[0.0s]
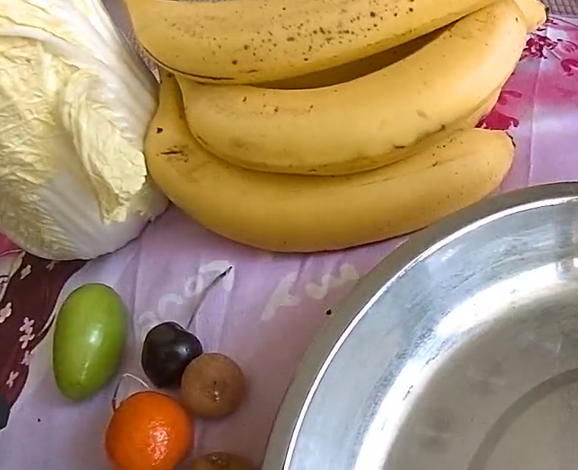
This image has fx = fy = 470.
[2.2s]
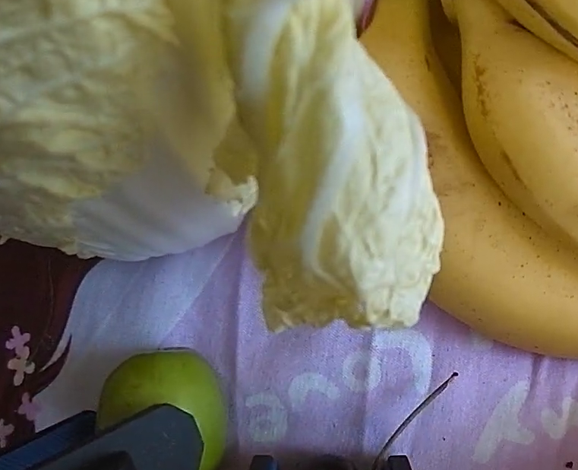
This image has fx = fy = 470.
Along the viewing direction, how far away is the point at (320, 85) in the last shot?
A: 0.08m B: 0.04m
B
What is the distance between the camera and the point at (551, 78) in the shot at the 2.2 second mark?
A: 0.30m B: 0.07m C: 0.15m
B
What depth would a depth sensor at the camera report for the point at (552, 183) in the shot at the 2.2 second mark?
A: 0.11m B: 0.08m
B
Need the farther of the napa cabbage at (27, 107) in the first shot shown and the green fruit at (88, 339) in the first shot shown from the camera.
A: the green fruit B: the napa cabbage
A
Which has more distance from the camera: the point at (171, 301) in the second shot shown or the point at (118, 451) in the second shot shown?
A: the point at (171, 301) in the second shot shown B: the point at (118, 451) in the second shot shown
A
